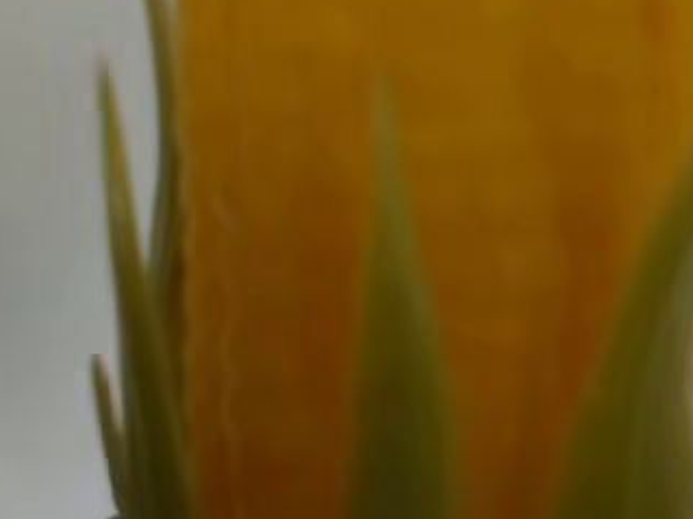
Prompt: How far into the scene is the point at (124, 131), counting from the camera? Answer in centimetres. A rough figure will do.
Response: The range from the camera to the point at (124, 131) is 29cm.

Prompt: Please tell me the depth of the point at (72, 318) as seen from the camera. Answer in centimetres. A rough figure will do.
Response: The camera sees the point at (72, 318) at a depth of 29cm.

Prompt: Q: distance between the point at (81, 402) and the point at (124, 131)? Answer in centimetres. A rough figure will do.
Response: The actual distance between the point at (81, 402) and the point at (124, 131) is close to 6cm.

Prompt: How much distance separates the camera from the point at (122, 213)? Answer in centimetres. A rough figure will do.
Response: From where the picture was taken, the point at (122, 213) is about 29cm away.

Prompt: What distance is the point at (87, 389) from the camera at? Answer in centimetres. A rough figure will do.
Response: Measured from the camera, the point at (87, 389) is 30cm away.

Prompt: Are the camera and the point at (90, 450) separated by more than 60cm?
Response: nope

